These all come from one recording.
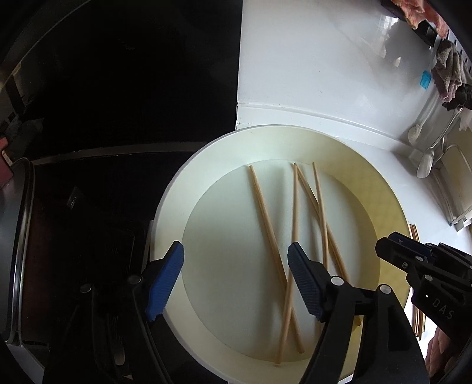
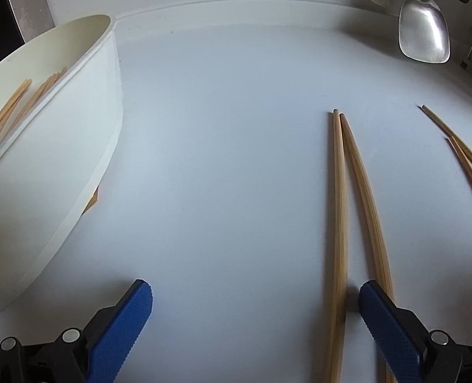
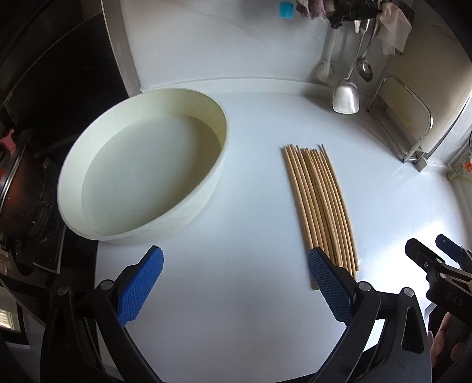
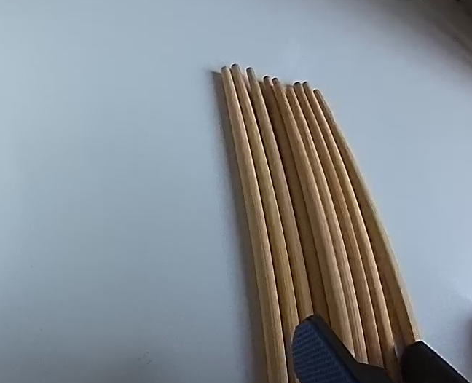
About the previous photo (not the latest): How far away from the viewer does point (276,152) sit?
30.8 centimeters

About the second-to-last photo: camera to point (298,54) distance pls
32.5 centimeters

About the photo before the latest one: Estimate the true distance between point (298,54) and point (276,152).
28.7 centimeters

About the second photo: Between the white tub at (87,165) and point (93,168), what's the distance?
0.7 centimeters

